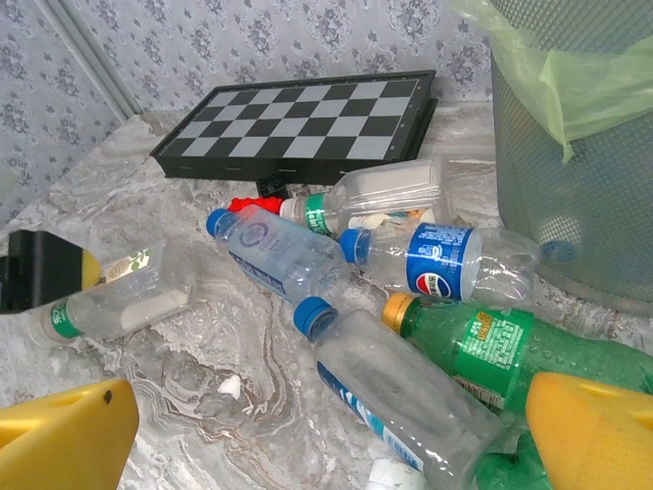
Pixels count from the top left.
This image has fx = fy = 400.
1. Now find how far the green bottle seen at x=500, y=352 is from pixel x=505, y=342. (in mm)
Around 7 mm.
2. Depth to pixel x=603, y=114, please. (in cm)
Roughly 17.9 cm.
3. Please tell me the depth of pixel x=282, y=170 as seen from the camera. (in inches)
I'd estimate 18.6 in.
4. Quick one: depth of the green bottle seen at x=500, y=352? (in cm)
About 22.5 cm.
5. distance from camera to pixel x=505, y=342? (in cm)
About 22.6 cm.
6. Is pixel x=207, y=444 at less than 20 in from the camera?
Yes.
